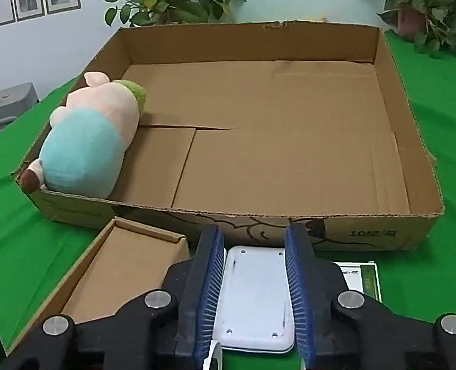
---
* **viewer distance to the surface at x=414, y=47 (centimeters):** 105.1
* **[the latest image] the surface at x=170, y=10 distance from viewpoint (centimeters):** 115.4
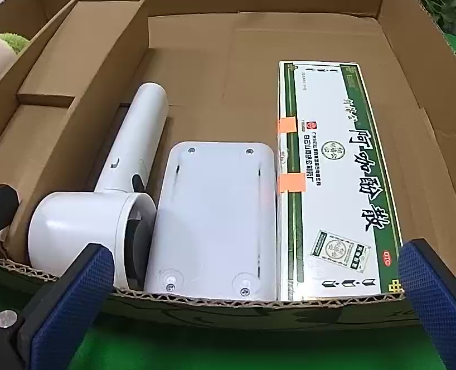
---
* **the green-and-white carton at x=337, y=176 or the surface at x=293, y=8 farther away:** surface at x=293, y=8
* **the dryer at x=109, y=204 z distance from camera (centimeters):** 15.6
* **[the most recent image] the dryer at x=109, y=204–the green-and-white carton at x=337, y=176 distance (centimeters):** 11.8
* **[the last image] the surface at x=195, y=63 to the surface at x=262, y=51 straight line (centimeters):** 6.7
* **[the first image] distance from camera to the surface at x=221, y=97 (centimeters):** 56.9
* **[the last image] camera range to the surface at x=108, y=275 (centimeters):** 11.0
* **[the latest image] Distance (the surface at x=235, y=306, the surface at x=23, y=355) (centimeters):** 7.5
